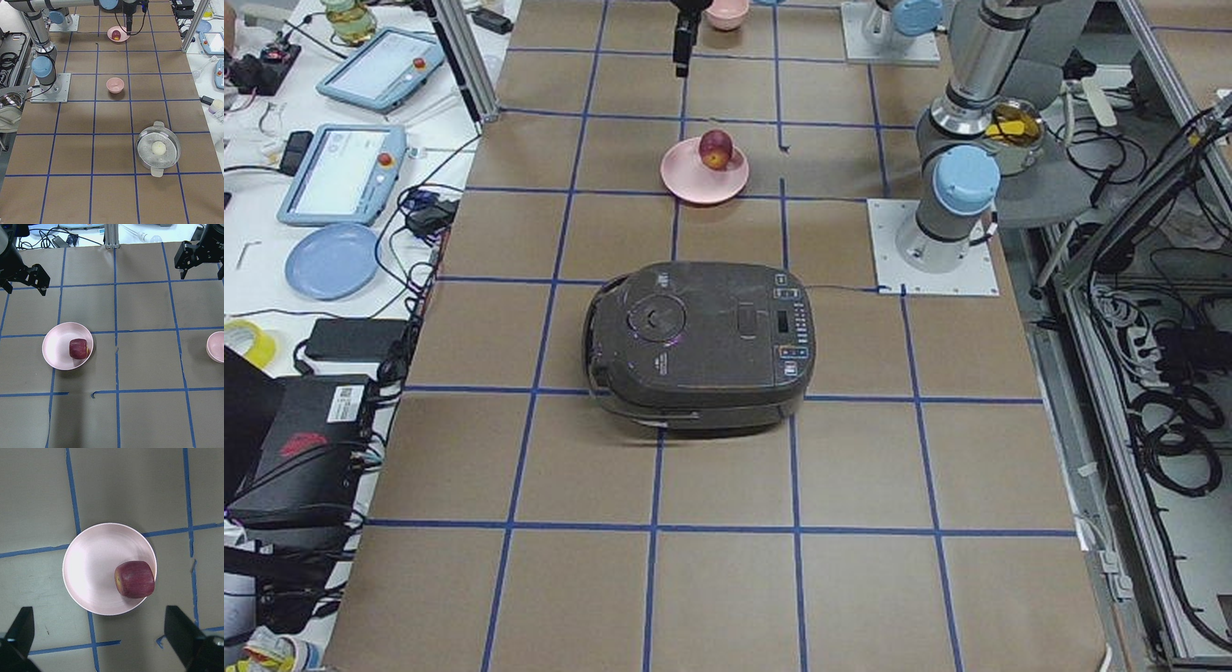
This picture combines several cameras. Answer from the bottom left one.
How far away from the fingertips is the apple near column 134, row 579?
a) 26.3 cm b) 39.6 cm c) 59.7 cm
a) 26.3 cm
Would the plate near column 88, row 569 remain out ahead of the end effector after it moves 20 cm forward?
a) No b) Yes
b) Yes
What's the horizontal offset of the plate near column 88, row 569 from the tool tip in this view?
0.6 cm to the left
